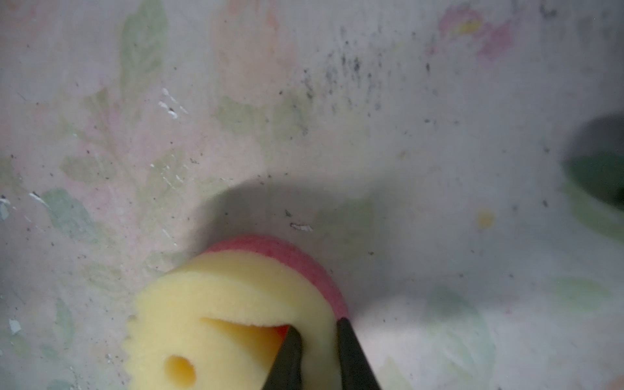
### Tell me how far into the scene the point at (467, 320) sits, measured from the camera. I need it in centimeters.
10.3 centimeters

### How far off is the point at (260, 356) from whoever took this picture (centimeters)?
7.8 centimeters

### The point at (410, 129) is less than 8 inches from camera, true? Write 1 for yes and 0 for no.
1

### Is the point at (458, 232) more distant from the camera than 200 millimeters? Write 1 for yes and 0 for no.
0

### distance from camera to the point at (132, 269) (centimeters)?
14.4 centimeters

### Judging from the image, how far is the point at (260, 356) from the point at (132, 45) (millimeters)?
157 millimeters

